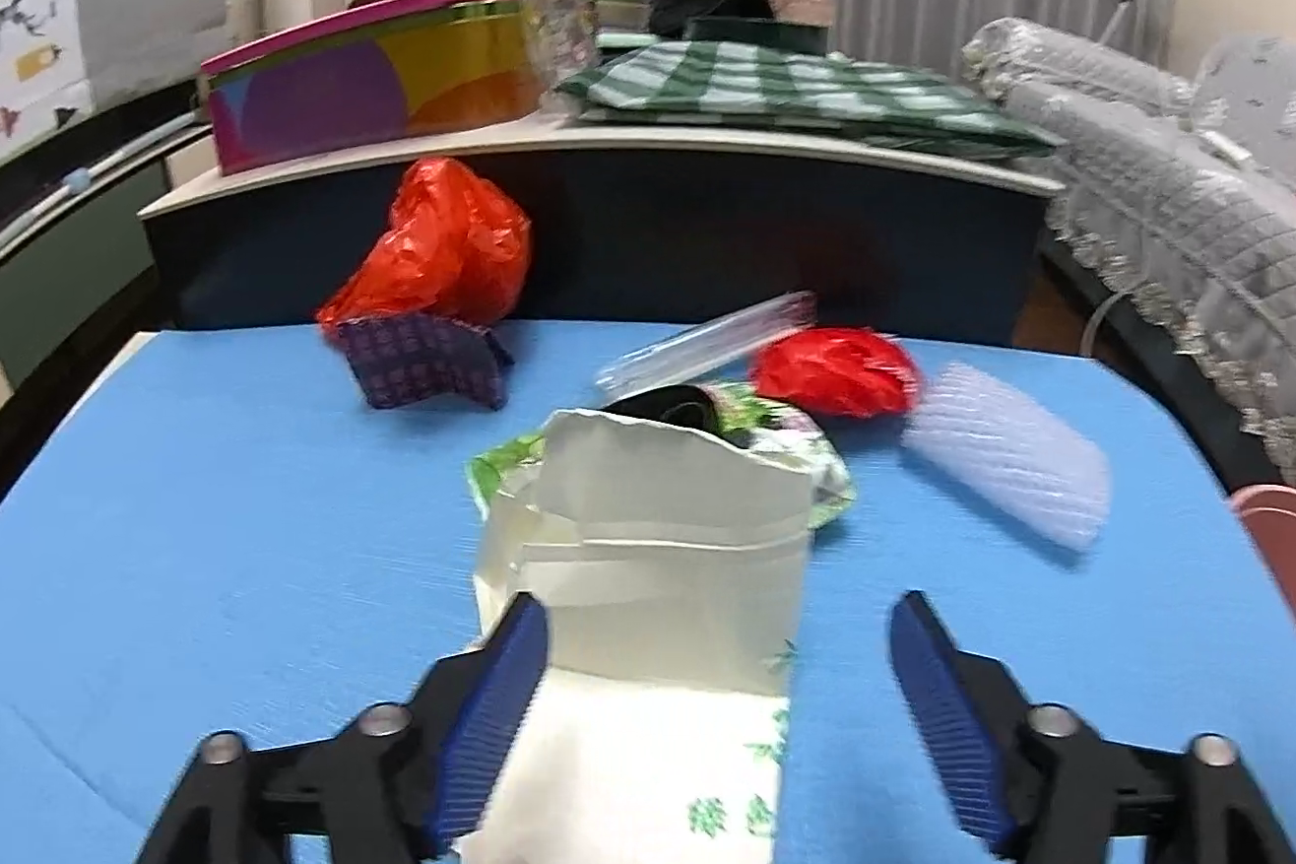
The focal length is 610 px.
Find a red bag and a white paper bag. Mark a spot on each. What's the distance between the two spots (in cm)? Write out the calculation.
Red bag: pixel (821, 368), depth ≈ 22.9 cm
White paper bag: pixel (624, 830), depth ≈ 12.8 cm
Difference across the image ≈ 14.0 cm
Depth difference = 22.9 - 12.8 = 10.1 cm
Total distance = √(difference across the image² + depth difference²) = √(14.0² + 10.1²) = 17.3 cm
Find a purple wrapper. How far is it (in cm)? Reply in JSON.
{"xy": [406, 360], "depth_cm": 24.4}
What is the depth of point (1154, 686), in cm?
15.9
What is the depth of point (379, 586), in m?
0.181
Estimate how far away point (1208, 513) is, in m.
0.222
